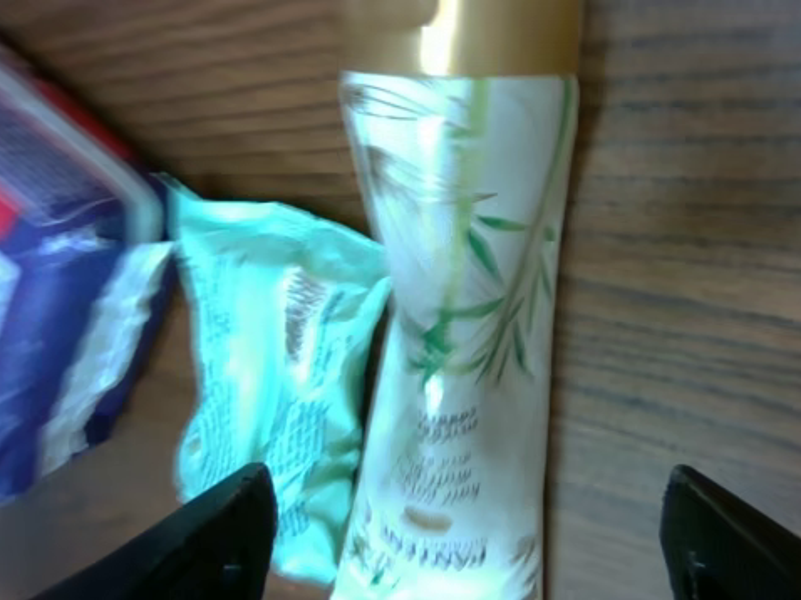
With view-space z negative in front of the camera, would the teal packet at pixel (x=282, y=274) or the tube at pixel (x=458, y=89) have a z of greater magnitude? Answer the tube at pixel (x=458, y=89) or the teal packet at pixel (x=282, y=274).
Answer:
The teal packet
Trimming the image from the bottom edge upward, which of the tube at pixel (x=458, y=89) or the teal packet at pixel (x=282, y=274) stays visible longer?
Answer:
The tube
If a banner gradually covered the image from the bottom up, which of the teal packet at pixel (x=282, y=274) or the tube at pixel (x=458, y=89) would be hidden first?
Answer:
The teal packet
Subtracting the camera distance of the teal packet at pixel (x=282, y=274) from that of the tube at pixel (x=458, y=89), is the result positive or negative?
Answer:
Negative
